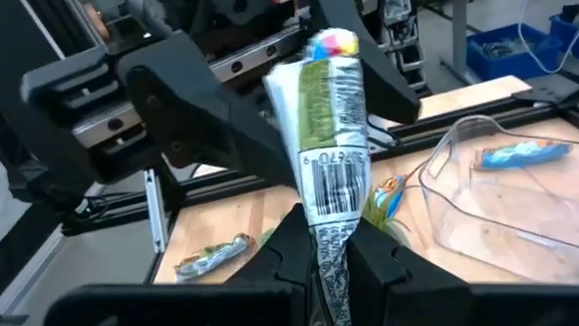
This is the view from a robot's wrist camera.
the spot at column 422, row 150 z distance from camera	59 centimetres
camera range to the spot at column 533, row 219	41 centimetres
depth reading for the carried blue-silver bar at column 330, row 140	9 centimetres
depth reading for the spot at column 438, row 198	49 centimetres
z offset the spot at column 214, row 217 from the spot at column 426, row 188	11 centimetres
more distant of the spot at column 121, row 261 / the spot at column 564, row 281	the spot at column 121, row 261
the spot at column 121, row 261 to the carried blue-silver bar at column 330, row 140 dist	219 centimetres
spatial distance the spot at column 564, row 281 to the spot at column 533, row 219	9 centimetres
